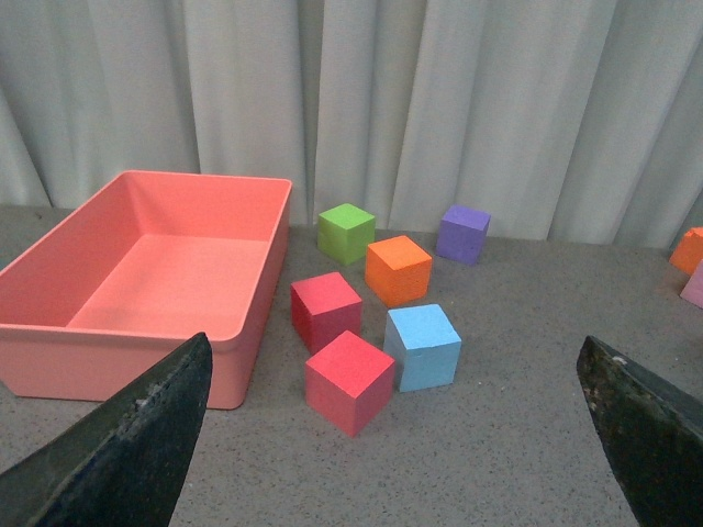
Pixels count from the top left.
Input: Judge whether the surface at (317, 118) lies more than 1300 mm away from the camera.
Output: No.
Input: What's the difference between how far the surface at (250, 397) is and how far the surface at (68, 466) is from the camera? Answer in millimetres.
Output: Roughly 370 mm.
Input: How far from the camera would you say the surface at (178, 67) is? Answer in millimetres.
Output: Roughly 626 mm.
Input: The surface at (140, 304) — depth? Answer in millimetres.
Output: Roughly 537 mm.
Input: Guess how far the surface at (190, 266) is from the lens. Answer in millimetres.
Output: Roughly 607 mm.
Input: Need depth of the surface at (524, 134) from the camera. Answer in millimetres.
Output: Roughly 634 mm.
